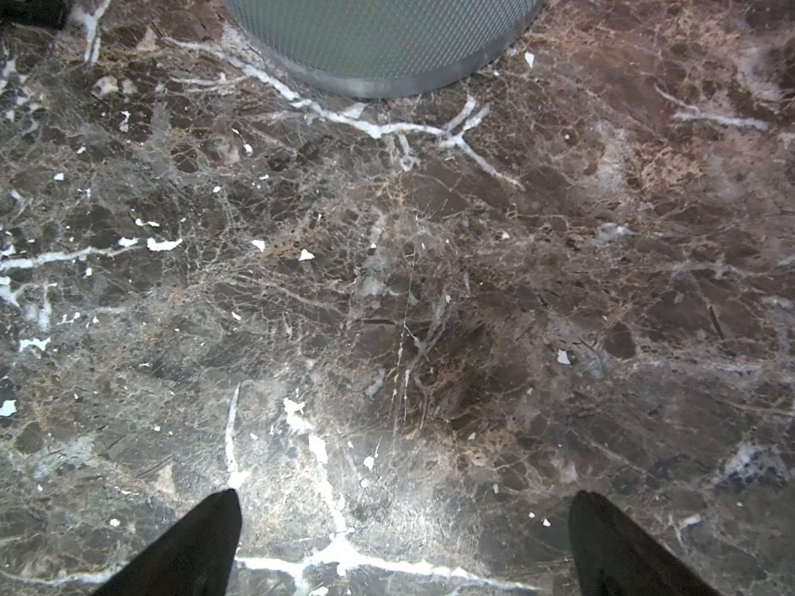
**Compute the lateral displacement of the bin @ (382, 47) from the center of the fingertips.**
left: 0.007 m

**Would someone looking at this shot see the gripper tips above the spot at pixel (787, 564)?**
yes

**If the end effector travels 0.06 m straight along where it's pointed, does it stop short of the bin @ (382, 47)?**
yes

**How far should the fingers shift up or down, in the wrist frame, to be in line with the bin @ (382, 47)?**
up: 0.123 m

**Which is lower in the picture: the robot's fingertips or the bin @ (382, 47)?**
the robot's fingertips

